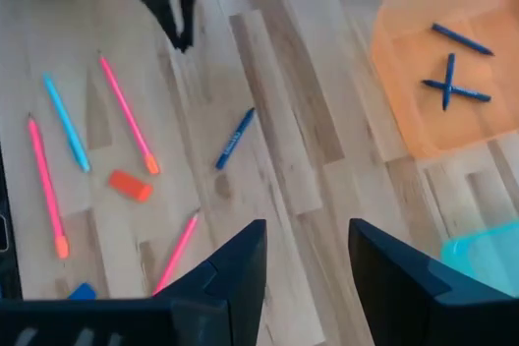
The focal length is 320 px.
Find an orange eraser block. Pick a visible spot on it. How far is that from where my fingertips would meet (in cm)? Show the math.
Where the fingertips would meet: pixel (312, 231), depth ≈ 10.9 cm
Orange eraser block: pixel (125, 183), depth ≈ 38.0 cm
Ahead = object depth − fingertip depth = 38.0 − 10.9 = 27.1 cm
Right of the fingertips ≈ -19.8 cm
Down from the fingertips ≈ -1.2 cm
Distance = √(ahead² + right² + down²) = √(27.1² + (-19.8)² + (-1.2)²) = 33.6 cm
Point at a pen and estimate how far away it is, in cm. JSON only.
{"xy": [75, 144], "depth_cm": 38.7}
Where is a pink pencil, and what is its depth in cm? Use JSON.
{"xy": [189, 231], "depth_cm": 37.2}
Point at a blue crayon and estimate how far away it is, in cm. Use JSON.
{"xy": [248, 118], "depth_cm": 40.0}
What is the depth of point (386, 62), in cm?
37.6
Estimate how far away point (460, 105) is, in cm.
41.0
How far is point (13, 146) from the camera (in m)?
0.391
